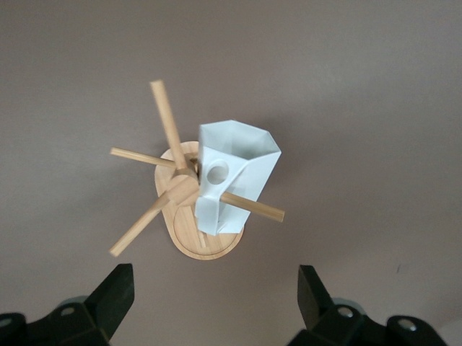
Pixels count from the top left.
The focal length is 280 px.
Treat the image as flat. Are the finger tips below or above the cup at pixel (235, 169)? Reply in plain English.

In the image, the finger tips are below the cup at pixel (235, 169).

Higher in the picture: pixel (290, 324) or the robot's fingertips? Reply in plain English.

In the picture, the robot's fingertips appear higher than pixel (290, 324).

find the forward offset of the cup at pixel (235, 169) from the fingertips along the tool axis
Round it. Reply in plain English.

Only counting the approach direction, the cup at pixel (235, 169) is forward of the fingertip plane by 3 in.

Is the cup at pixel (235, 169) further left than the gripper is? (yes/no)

no

